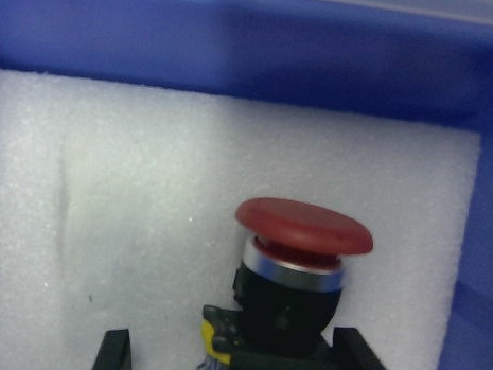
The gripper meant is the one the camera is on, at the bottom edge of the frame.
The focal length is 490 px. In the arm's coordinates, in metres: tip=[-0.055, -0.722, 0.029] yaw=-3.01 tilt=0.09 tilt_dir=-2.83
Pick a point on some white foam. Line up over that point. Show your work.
White foam: pixel (62, 239)
Going straight down, the gripper lands at: (229, 354)
Offset right in the picture: about -0.052 m
Offset up in the picture: about 0.039 m
Picture right, in the arm's axes = (cos(yaw), sin(yaw)) = (cos(-3.01), sin(-3.01)) = (-0.991, -0.131)
Picture up, in the arm's axes = (-sin(yaw), cos(yaw)) = (0.131, -0.991)
Move = offset right * picture right + offset up * picture up = -0.052 * (-0.991, -0.131) + 0.039 * (0.131, -0.991) = (0.057, -0.032) m
Target = tip + move = (-0.055, -0.722) + (0.057, -0.032) = (0.002, -0.754) m
Distance to move = sqrt(0.057^2 + (-0.032)^2) = 0.065 m
Lined up before moving (within 0.02 m)? 0.065 >= 0.02, so no
